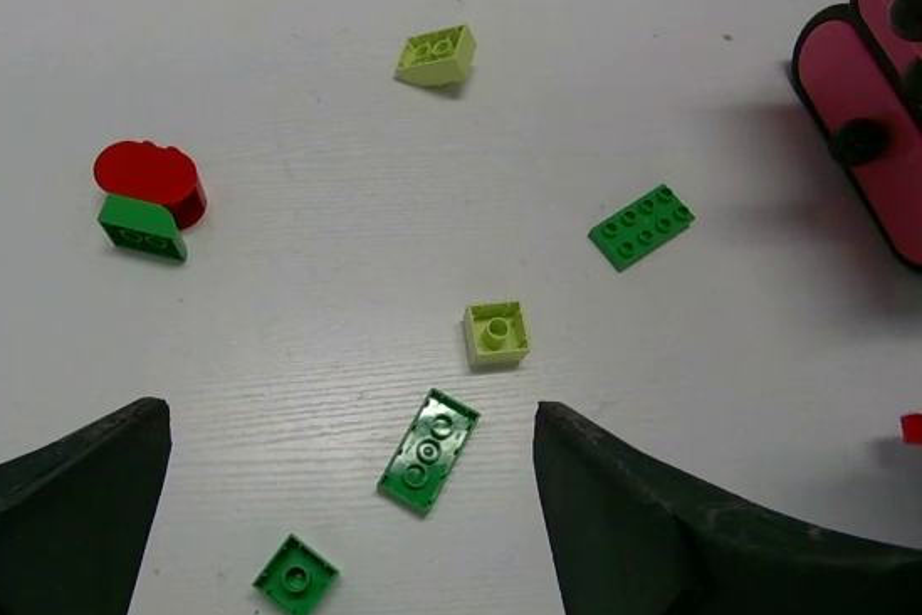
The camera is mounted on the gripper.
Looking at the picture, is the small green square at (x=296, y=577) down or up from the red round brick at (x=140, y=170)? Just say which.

down

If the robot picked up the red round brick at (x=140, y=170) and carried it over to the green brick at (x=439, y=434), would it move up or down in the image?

down

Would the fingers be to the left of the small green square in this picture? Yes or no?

no

